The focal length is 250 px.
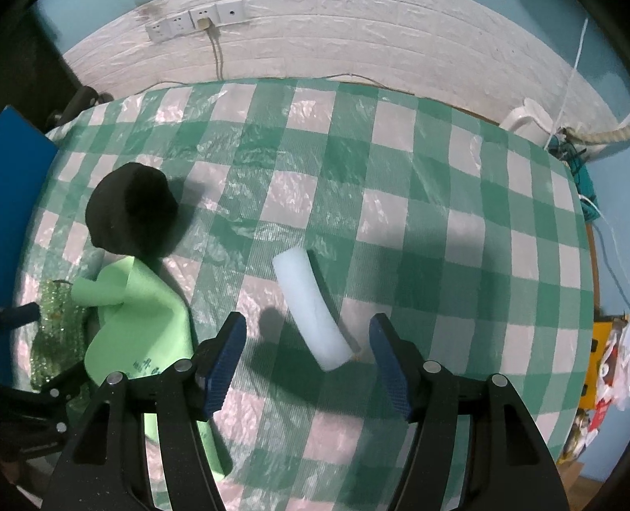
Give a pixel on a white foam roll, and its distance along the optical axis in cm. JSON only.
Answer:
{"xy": [312, 308], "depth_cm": 13.7}

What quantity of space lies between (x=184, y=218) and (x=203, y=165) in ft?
0.133

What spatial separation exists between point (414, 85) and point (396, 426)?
0.799 meters

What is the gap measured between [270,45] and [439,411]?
2.599ft

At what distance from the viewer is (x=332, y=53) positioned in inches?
20.27

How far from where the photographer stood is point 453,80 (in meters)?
0.498

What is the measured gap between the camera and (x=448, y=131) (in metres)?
0.149

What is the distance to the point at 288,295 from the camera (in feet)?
0.455

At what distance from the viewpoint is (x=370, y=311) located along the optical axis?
137 millimetres

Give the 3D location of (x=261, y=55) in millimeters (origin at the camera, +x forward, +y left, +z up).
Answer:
(536, 151, 586)

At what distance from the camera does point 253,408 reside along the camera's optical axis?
4.77 inches

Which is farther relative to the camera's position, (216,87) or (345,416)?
(216,87)

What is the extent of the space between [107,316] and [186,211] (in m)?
0.089

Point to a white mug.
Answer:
[525,121]

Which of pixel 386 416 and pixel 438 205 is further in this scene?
pixel 438 205

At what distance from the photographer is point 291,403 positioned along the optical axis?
0.123m

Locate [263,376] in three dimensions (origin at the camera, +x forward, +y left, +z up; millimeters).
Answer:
(128, 29, -70)

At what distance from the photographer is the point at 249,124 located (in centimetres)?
15.4

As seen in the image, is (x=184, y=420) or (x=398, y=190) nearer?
(x=184, y=420)
